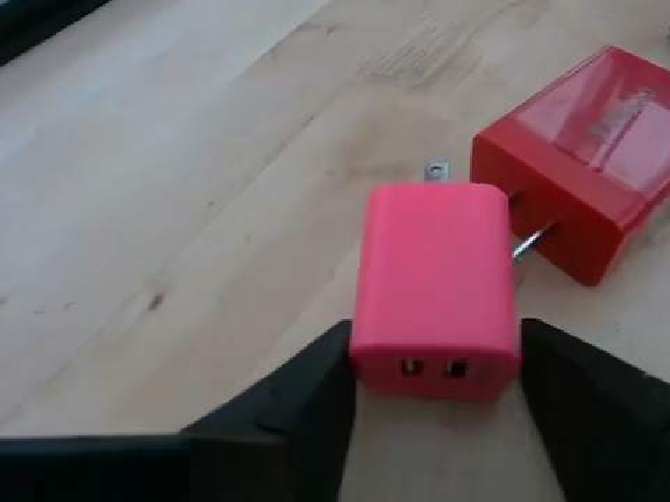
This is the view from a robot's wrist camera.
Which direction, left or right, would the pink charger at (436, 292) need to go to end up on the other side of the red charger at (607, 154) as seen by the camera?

right

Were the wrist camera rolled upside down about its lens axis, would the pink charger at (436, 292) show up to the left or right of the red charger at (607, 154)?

right

